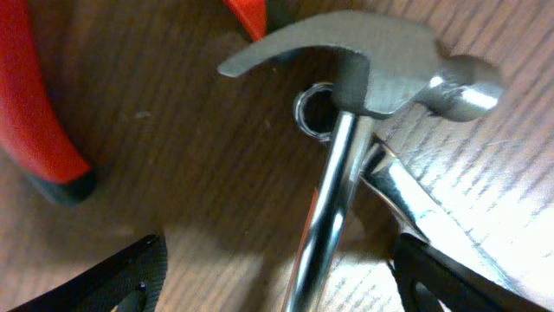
Operator: Is the hammer to the gripper's left or to its right?
Robot: right
Operator: Using the camera on my hand, how far up or down is the hammer from where I point?
Robot: up by 6.2 centimeters
